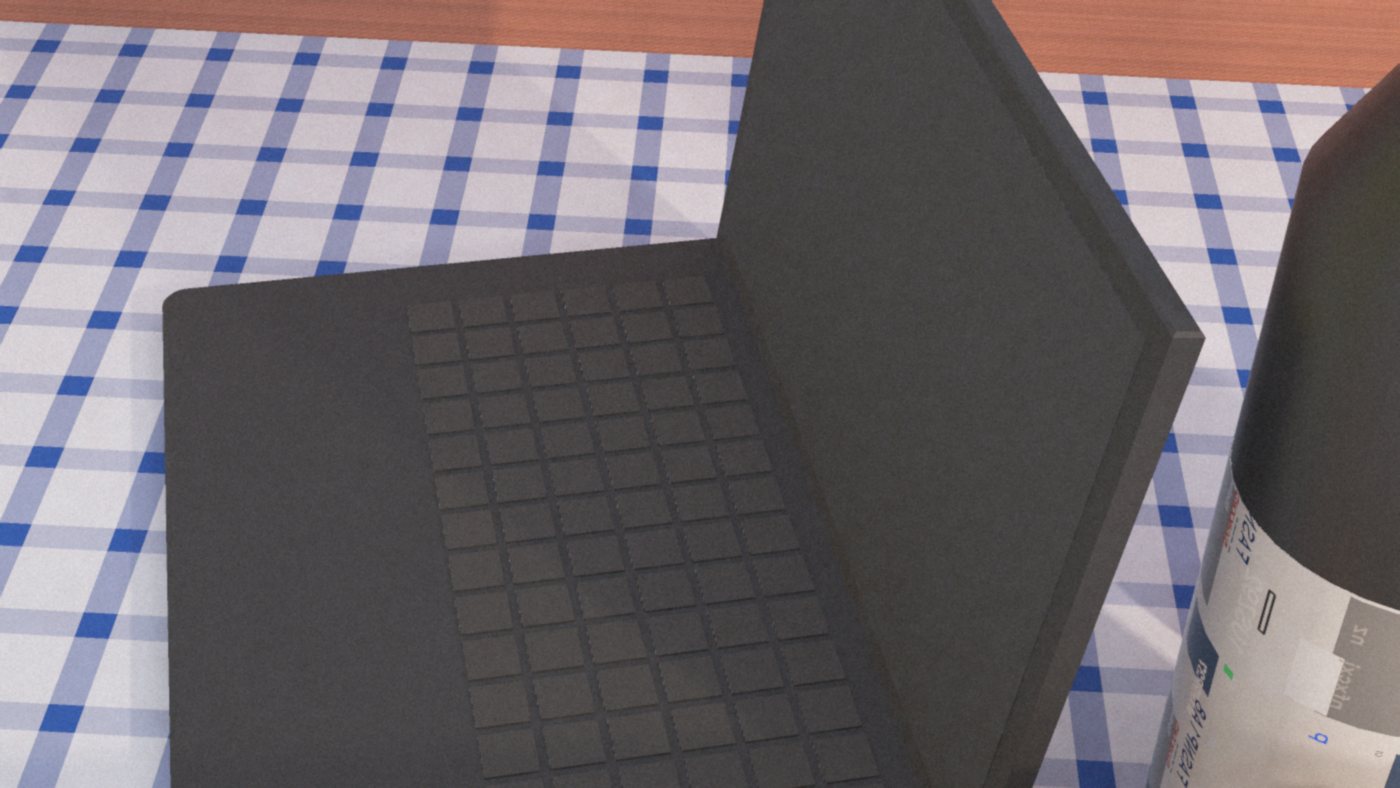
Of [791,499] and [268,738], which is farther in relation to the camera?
[791,499]

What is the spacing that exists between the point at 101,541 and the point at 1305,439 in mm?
401

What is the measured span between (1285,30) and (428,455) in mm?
442

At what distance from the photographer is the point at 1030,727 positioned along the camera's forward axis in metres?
0.53

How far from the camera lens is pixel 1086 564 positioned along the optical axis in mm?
491

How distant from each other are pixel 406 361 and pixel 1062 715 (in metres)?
0.26

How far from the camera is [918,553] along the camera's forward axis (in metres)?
0.60

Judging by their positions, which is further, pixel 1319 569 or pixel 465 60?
pixel 465 60

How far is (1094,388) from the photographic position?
48.6 centimetres

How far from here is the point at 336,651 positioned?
0.63 metres

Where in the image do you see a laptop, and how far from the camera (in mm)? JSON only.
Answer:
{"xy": [690, 461], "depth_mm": 700}

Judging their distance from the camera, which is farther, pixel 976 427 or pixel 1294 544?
pixel 976 427

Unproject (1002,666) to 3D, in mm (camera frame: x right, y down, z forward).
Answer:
(78, 70, 538)

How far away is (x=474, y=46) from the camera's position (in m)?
0.93

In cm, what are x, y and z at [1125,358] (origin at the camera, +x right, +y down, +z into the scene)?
(9.6, -0.8, 47.0)

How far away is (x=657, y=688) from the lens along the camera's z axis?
0.62m

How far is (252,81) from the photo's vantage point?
0.90m

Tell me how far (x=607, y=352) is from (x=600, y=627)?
0.444 ft
